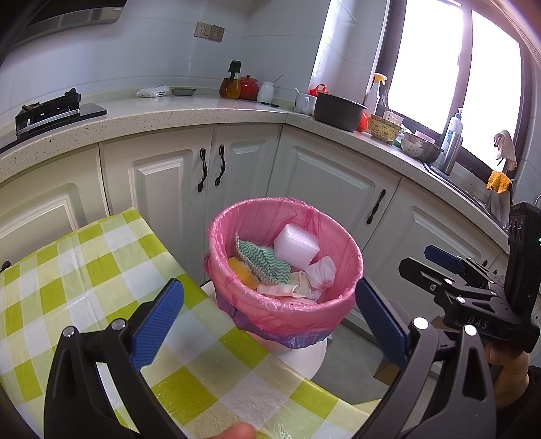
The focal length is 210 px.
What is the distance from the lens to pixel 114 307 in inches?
8.34

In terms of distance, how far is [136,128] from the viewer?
30.5cm

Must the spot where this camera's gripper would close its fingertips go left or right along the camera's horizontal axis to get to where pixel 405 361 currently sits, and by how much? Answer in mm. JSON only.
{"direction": "right", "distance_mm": 53}

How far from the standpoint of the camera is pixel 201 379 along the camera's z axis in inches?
7.01

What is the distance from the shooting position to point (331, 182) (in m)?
0.67

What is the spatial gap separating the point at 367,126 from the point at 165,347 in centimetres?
100.1

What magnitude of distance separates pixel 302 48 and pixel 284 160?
580 mm

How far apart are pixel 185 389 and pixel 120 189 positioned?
1.319 feet

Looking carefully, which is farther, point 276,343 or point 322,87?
point 322,87

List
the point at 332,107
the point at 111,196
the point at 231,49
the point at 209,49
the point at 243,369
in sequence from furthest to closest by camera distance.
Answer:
the point at 231,49 > the point at 209,49 > the point at 332,107 > the point at 111,196 > the point at 243,369

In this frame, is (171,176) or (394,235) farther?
(394,235)

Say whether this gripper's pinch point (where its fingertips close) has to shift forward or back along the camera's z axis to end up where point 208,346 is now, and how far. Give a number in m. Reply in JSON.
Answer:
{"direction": "forward", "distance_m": 0.085}

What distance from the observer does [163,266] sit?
0.973 feet

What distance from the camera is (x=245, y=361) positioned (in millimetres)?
212

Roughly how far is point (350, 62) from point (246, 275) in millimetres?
1253

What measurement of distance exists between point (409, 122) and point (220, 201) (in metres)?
1.15

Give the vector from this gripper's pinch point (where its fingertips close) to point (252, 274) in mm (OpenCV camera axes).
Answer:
(-30, 57, 229)

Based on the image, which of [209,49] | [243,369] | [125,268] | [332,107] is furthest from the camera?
[209,49]

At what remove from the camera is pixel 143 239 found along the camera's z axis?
12.96 inches

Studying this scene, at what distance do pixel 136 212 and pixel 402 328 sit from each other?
46.8 cm

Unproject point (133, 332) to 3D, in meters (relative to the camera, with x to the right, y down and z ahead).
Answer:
(-0.055, 0.044, 0.063)

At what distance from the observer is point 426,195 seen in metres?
0.48

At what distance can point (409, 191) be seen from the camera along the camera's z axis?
20.21 inches

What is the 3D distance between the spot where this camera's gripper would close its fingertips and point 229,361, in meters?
0.16

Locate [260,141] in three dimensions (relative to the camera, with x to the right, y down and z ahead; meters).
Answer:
(-0.029, -0.274, 0.668)

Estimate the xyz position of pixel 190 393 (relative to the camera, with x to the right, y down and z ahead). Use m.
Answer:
(-0.087, 0.189, 0.160)

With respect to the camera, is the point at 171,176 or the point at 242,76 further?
the point at 242,76
